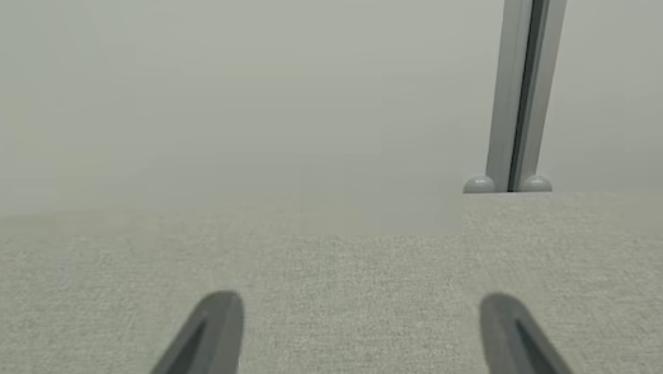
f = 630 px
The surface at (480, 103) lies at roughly 0.742 m from the camera.
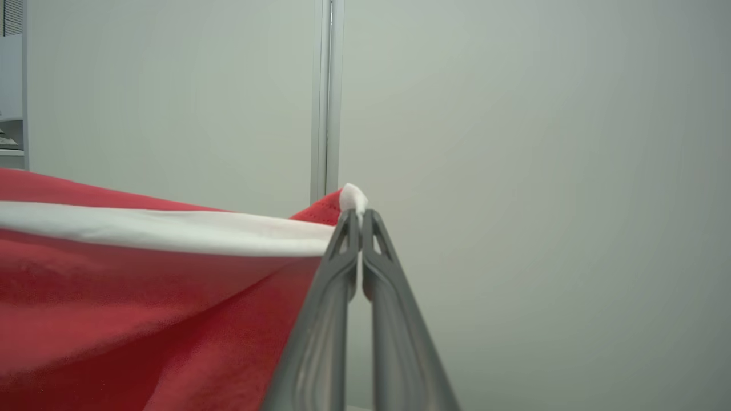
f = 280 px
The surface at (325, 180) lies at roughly 0.700 m from the camera.
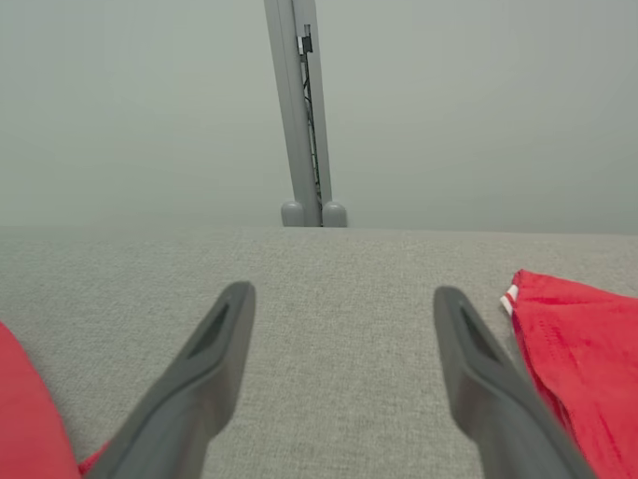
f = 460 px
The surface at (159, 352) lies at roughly 0.295 m from the camera.
